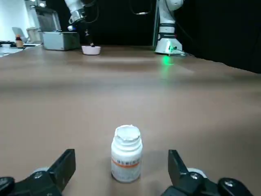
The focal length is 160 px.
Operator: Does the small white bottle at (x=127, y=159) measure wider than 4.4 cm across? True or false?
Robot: false
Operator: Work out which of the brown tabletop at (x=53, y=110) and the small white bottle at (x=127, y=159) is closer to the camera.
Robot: the small white bottle
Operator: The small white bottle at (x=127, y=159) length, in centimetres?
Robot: about 6.3 cm
